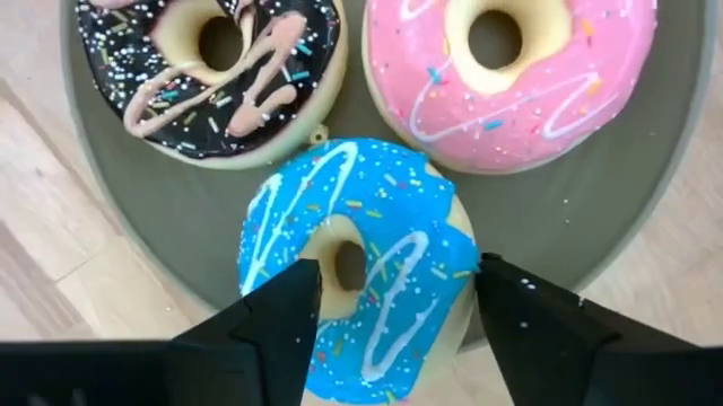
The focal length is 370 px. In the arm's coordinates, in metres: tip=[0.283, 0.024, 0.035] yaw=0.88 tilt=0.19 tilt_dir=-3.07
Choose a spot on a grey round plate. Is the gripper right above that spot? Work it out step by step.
Grey round plate: at (182, 202)
Spot straight below the gripper: (399, 267)
Gap right in the image ≈ -0.088 m
Gap up in the image ≈ 0.010 m
Image right, in the arm's axes = (cos(yaw), sin(yaw)) = (cos(0.88), sin(0.88)) = (0.637, 0.771)
Image up, in the arm's axes = (-sin(yaw), cos(yaw)) = (-0.771, 0.637)
Move = gap right × image right + gap up × image up = -0.088 × (0.637, 0.771) + 0.010 × (-0.771, 0.637) = (-0.064, -0.061) m
Goal = tip + move = (0.283, 0.024) + (-0.064, -0.061) = (0.219, -0.037) m
Length of the move = √((-0.064)² + (-0.061)²) = 0.088 m
Lined up (within 0.02 m)? 0.088 ≥ 0.02, so no
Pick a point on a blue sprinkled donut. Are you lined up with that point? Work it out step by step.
Blue sprinkled donut: at (363, 193)
Spot straight below the gripper: (399, 267)
Gap right in the image ≈ -0.011 m
Gap up in the image ≈ 0.022 m
Image right, in the arm's axes = (cos(yaw), sin(yaw)) = (cos(0.88), sin(0.88)) = (0.637, 0.771)
Image up, in the arm's axes = (-sin(yaw), cos(yaw)) = (-0.771, 0.637)
Move = gap right × image right + gap up × image up = -0.011 × (0.637, 0.771) + 0.022 × (-0.771, 0.637) = (-0.024, 0.006) m
Goal = tip + move = (0.283, 0.024) + (-0.024, 0.006) = (0.259, 0.030) m
Length of the move = √((-0.024)² + 0.006²) = 0.025 m
Lined up (within 0.02 m)? 0.025 ≥ 0.02, so no
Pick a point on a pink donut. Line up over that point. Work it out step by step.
Pink donut: at (495, 120)
Spot straight below the gripper: (399, 267)
Gap right in the image ≈ 0.025 m
Gap up in the image ≈ 0.043 m
Image right, in the arm's axes = (cos(yaw), sin(yaw)) = (cos(0.88), sin(0.88)) = (0.637, 0.771)
Image up, in the arm's axes = (-sin(yaw), cos(yaw)) = (-0.771, 0.637)
Move = gap right × image right + gap up × image up = 0.025 × (0.637, 0.771) + 0.043 × (-0.771, 0.637) = (-0.017, 0.047) m
Goal = tip + move = (0.283, 0.024) + (-0.017, 0.047) = (0.266, 0.071) m
Length of the move = √((-0.017)² + 0.047²) = 0.050 m
Lined up before moving (within 0.02 m)? 0.050 ≥ 0.02, so no
